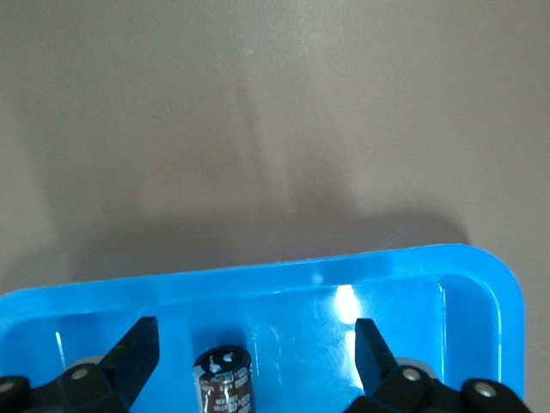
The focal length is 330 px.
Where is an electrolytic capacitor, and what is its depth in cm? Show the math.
Location: (224, 384)
Opposite edges: (195, 382), (251, 378)
Span in the image = sqrt((251 - 195)^2 + (382 - 378)^2) = 56 px
Physical span ≈ 2.7 cm
Distance = focal length * physical span / span in the image = 330 * 2.7 / 56 = 15.9 cm
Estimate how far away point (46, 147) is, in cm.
17.2
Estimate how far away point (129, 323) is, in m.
0.184
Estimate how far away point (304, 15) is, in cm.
16.3
